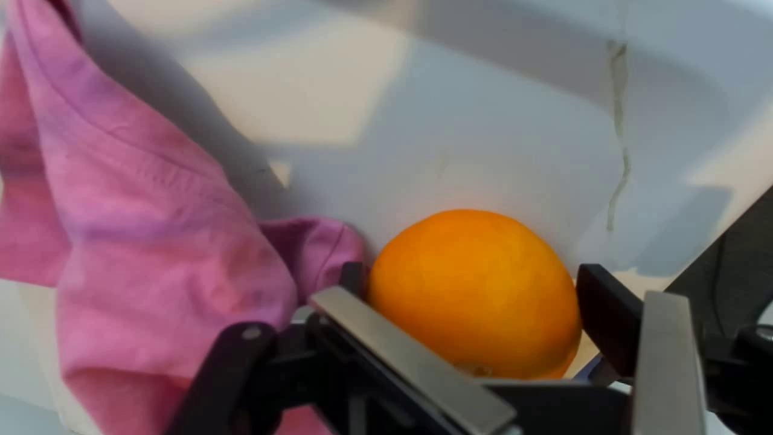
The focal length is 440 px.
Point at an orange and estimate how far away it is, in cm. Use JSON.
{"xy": [477, 290], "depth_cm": 13.3}
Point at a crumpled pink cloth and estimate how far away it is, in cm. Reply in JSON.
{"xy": [156, 242], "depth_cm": 12.8}
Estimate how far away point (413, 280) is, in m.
0.140
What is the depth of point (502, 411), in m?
0.074
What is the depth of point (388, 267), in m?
0.148
